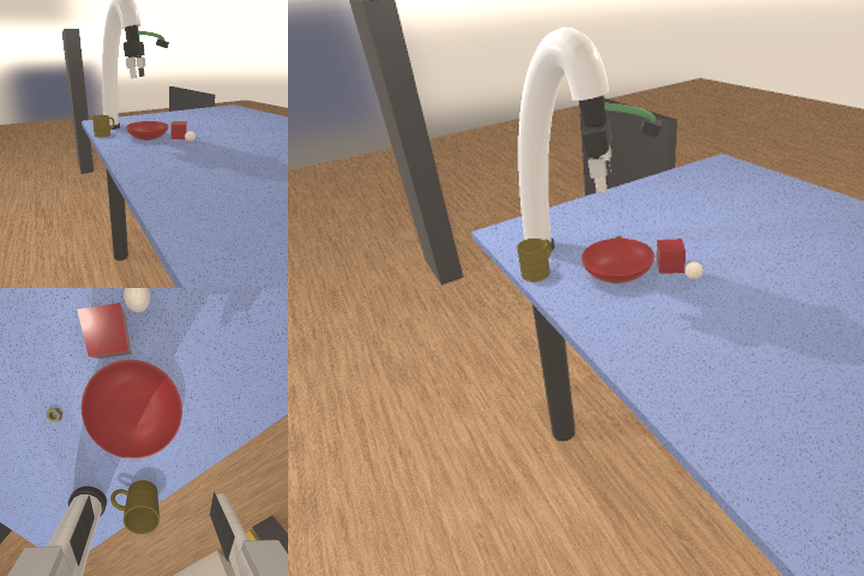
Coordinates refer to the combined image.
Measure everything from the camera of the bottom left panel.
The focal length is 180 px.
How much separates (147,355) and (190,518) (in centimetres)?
150.7

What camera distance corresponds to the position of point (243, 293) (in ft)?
0.977

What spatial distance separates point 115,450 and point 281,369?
0.370 metres

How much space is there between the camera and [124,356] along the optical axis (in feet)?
1.110

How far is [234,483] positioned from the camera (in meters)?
1.365

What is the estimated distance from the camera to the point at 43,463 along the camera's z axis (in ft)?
1.378

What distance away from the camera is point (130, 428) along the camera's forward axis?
0.381 m

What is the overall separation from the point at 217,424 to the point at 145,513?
267 mm

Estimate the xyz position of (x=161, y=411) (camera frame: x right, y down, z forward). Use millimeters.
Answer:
(37, -41, 363)

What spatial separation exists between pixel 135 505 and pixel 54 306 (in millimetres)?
393

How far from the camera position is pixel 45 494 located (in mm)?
449

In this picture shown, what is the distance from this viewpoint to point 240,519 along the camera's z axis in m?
1.486

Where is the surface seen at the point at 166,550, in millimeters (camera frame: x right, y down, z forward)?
(213, 1103, 1622)

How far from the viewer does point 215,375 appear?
34.4 centimetres
